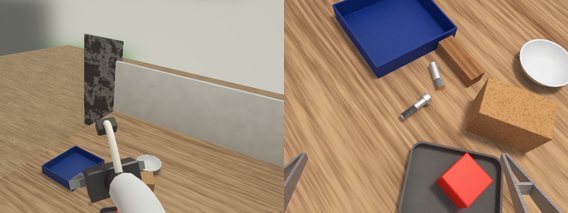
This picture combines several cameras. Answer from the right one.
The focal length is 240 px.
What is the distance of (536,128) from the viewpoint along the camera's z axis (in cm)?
31.7

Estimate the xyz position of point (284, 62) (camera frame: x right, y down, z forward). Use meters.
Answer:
(-0.237, -0.073, 0.401)

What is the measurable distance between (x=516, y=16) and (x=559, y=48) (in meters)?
0.116

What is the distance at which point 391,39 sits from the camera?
0.441m

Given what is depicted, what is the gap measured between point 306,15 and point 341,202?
34.2 cm

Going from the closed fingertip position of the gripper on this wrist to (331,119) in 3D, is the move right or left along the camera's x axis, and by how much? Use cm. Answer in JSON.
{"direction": "left", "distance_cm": 13.4}

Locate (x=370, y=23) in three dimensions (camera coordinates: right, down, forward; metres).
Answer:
(-0.104, -0.156, 0.451)

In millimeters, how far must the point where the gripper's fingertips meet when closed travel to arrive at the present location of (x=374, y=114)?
265

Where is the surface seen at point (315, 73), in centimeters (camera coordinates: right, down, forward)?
(-18.4, -5.4, 39.8)

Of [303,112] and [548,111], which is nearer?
[548,111]

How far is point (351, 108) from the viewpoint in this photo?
0.380 meters

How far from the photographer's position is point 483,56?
1.482ft

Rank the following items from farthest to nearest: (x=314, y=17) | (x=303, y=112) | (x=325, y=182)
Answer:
(x=314, y=17) > (x=303, y=112) > (x=325, y=182)

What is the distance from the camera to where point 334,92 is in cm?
38.8

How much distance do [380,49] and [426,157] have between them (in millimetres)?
210

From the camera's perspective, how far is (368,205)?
0.324 metres

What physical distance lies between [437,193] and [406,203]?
0.148 ft

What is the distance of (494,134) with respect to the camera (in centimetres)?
35.9

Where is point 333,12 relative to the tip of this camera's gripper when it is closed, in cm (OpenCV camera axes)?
(-16.6, -20.5, 33.3)

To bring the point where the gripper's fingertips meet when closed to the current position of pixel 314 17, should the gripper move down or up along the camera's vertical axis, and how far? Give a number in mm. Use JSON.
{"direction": "up", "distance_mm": 192}

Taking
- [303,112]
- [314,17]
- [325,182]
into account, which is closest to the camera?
[325,182]

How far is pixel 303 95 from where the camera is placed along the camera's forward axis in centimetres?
37.9

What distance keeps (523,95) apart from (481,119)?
0.223 feet

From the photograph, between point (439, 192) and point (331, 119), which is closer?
point (439, 192)

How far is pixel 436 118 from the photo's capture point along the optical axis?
388mm

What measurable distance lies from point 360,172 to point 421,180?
89 mm

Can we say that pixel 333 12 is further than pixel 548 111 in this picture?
Yes
